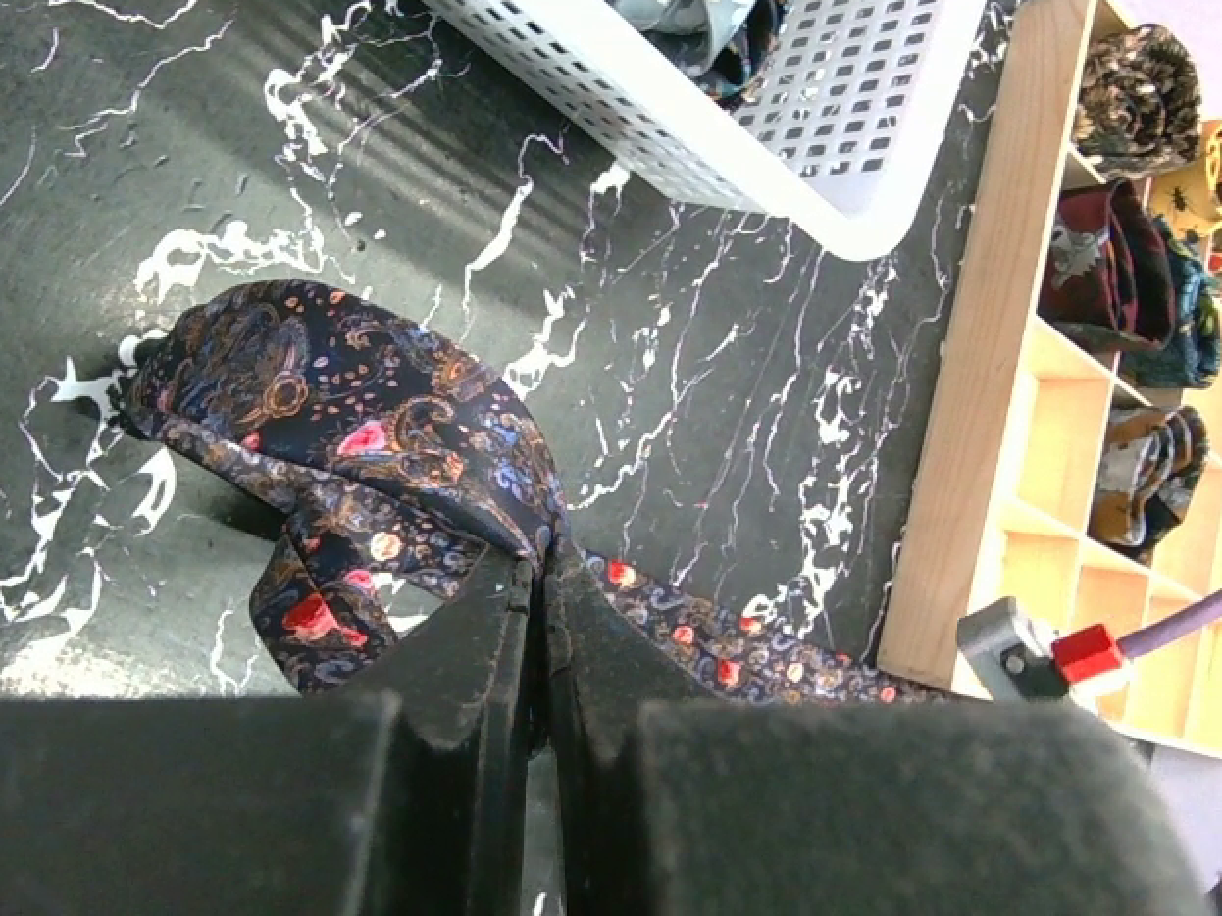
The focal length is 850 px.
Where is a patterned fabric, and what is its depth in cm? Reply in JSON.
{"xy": [1138, 83], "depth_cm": 54.2}
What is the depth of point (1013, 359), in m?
0.488
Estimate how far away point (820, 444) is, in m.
0.467
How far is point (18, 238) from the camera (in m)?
0.257
